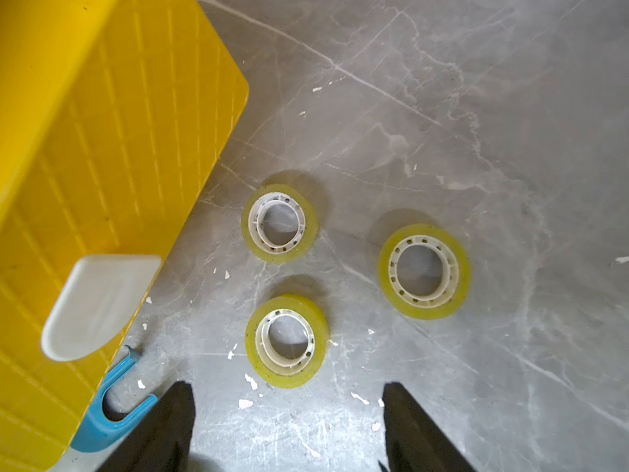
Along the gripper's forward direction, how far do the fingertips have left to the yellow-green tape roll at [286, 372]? The yellow-green tape roll at [286, 372]: 5.9 cm.
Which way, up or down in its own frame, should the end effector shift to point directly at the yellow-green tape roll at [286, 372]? Go down.
